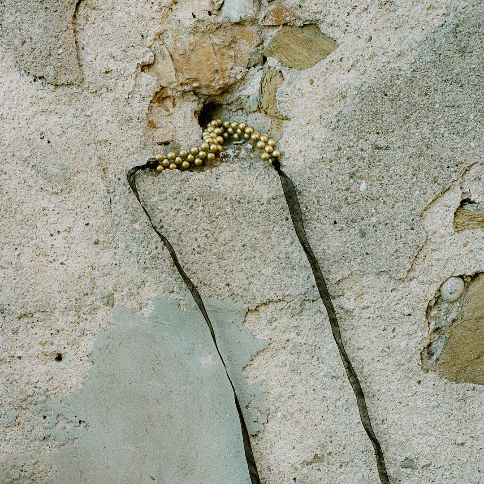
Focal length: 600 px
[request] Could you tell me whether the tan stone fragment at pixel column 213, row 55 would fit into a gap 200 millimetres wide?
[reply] Yes.
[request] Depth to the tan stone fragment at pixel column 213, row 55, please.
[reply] 776 millimetres.
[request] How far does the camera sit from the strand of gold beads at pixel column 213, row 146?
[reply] 773 millimetres.
